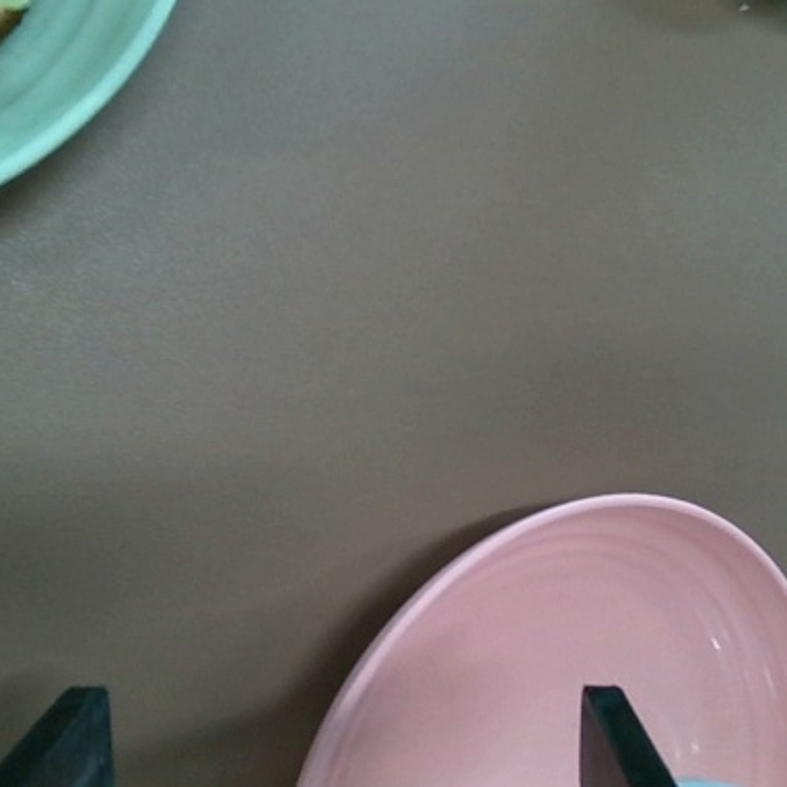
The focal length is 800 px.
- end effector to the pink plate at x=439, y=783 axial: 0.05 metres
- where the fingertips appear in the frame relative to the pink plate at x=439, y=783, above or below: above
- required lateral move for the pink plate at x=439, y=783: right
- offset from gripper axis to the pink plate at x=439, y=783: right: 0.02 metres, down: 0.05 metres
